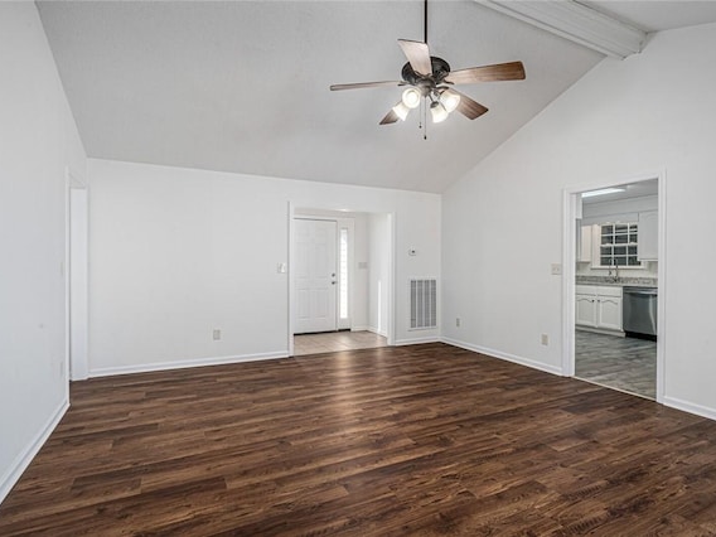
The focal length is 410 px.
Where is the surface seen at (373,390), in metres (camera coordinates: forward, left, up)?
(3.95, -0.16, -1.17)

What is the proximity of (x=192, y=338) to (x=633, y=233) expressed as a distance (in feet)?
23.7

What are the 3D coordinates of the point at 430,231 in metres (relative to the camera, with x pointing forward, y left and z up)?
(6.28, -1.12, 0.57)

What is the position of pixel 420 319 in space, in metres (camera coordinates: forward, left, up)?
(6.24, -0.96, -0.78)

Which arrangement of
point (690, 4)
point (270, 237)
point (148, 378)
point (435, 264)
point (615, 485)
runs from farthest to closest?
point (435, 264) → point (270, 237) → point (148, 378) → point (690, 4) → point (615, 485)

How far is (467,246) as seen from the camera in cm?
577

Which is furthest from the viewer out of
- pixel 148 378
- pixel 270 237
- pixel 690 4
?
pixel 270 237

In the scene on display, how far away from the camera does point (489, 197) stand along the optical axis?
5.35m

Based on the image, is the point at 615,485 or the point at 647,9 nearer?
the point at 615,485

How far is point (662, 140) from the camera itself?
3.46 metres

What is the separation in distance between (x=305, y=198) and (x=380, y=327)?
2.82 meters

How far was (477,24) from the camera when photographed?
11.0ft

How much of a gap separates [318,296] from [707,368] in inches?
214

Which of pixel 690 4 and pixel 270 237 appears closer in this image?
pixel 690 4

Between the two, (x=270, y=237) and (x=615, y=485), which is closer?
(x=615, y=485)

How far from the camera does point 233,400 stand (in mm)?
3697

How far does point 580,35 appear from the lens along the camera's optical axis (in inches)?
131

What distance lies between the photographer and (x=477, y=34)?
3.43 m

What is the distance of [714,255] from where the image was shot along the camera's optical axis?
3109 millimetres

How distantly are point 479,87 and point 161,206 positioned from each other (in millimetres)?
3658

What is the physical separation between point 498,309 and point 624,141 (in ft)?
7.74

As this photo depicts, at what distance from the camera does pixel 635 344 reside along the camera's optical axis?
5.95m

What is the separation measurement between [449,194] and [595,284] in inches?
138
